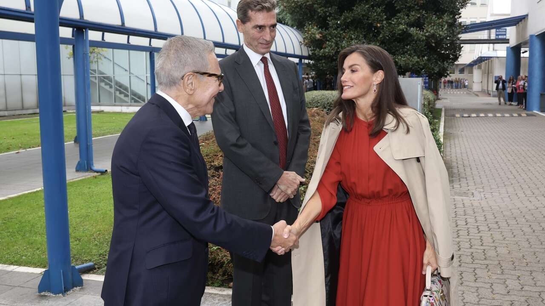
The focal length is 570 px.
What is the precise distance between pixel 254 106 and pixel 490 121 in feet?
74.3

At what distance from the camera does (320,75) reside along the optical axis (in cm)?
2409

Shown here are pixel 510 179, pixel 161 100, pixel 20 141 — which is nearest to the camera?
pixel 161 100

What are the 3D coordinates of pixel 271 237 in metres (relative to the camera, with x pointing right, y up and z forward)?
(0.00, -0.43, 2.85)

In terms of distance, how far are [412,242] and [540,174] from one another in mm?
9532

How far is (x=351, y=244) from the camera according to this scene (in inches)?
136

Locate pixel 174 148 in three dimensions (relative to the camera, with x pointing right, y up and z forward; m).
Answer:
(-0.41, 0.02, 2.39)

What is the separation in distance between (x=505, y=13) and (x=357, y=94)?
7031cm

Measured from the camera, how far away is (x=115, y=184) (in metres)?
2.47

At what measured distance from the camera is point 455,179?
1143cm

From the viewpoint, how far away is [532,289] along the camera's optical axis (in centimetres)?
534

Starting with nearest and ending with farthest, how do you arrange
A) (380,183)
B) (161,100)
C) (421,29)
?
(161,100) → (380,183) → (421,29)

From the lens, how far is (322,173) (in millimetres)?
3363

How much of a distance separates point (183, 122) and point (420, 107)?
5855 millimetres

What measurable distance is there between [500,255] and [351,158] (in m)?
4.02

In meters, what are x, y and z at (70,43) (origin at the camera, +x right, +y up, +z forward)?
(-4.29, 2.33, 12.01)

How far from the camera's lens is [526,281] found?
5.59 meters

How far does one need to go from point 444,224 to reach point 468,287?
8.85 ft

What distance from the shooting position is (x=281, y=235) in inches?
121

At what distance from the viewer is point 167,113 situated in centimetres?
249

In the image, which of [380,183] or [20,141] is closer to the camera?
[380,183]

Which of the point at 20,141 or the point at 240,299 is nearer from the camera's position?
the point at 240,299

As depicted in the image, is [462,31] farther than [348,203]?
Yes
